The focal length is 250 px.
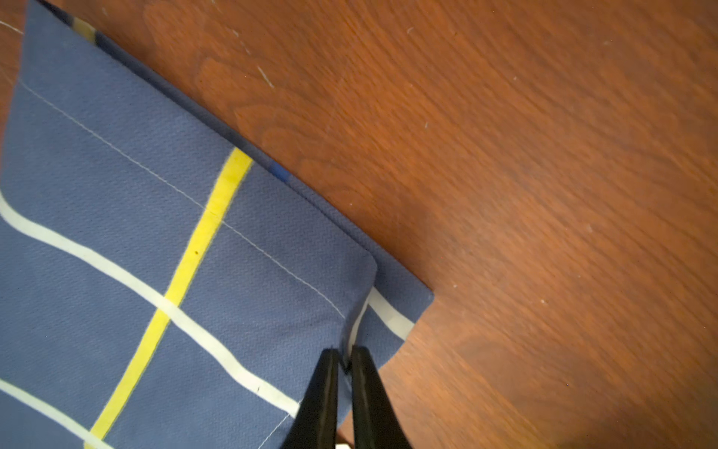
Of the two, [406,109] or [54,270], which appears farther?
[54,270]

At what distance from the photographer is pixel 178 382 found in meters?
0.140

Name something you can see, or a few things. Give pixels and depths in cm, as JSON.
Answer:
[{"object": "pillowcase", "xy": [155, 233], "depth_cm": 12.0}, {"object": "counter", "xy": [544, 195], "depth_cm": 9.6}]

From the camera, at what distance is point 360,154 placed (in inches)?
4.13

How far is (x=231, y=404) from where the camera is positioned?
0.449ft

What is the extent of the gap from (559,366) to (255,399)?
0.480 ft

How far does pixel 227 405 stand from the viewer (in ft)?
0.451

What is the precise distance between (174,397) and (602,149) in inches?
9.02

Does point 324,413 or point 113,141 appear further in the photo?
point 113,141

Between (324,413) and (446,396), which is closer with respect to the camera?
(324,413)

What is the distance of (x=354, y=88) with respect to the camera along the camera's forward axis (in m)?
0.100

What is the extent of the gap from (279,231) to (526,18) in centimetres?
11.9

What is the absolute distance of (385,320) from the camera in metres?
0.117

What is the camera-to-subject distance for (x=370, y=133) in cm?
10.2

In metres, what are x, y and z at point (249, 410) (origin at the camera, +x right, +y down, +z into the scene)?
(-0.054, 0.095, 0.136)

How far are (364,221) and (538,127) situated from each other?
73mm

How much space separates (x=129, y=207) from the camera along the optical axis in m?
0.118

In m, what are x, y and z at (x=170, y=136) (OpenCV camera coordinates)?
(-0.079, -0.035, 0.111)
